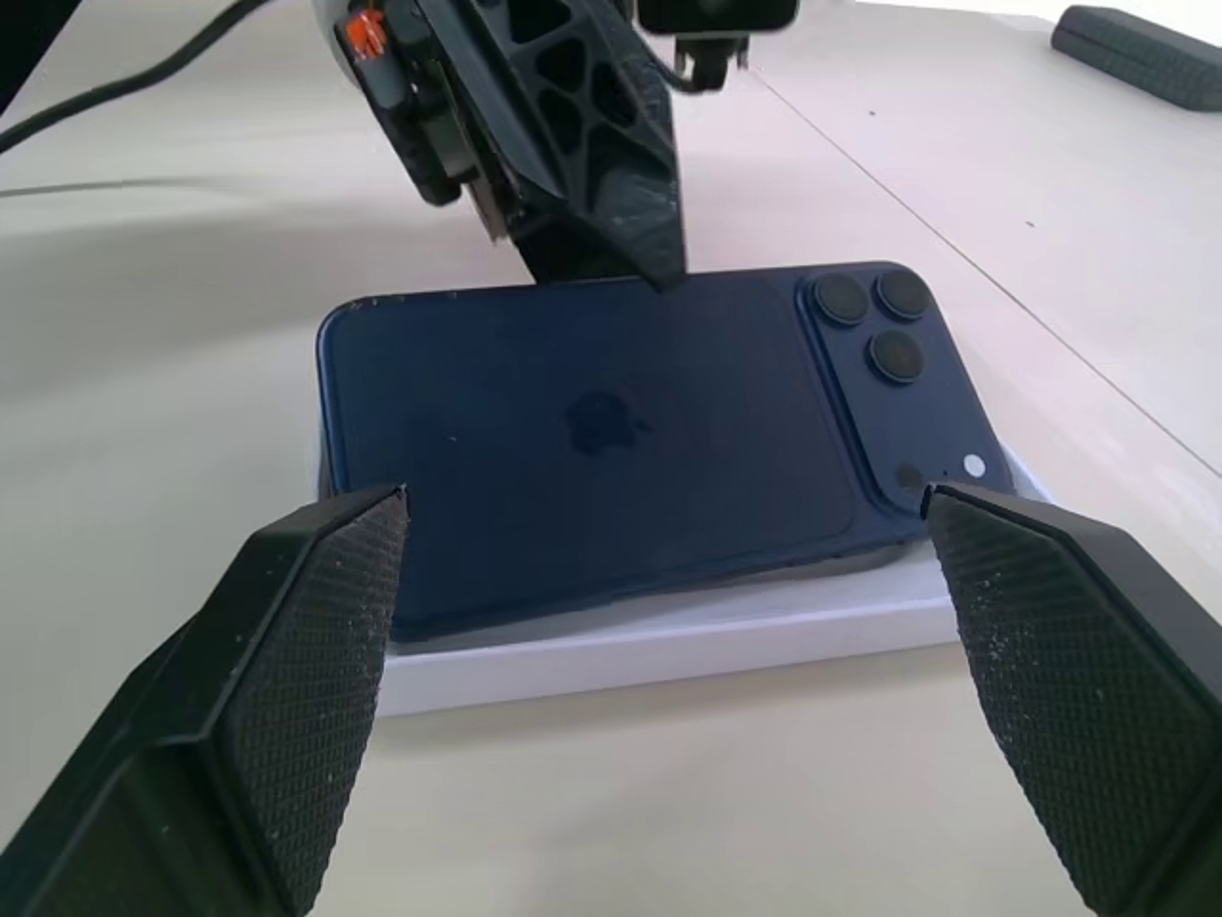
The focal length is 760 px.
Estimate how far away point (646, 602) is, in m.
0.17
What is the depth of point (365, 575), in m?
0.09
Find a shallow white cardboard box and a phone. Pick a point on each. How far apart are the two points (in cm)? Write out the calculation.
Shallow white cardboard box: pixel (694, 631), depth ≈ 15.8 cm
Phone: pixel (604, 440), depth ≈ 16.9 cm
Offset across the image ≈ 4.4 cm
Depth offset = 16.9 − 15.8 = 1.1 cm
Straight-line distance = √(offset across the image² + depth offset²) = √(4.4² + 1.1²) = 4.5 cm
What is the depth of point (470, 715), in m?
0.15
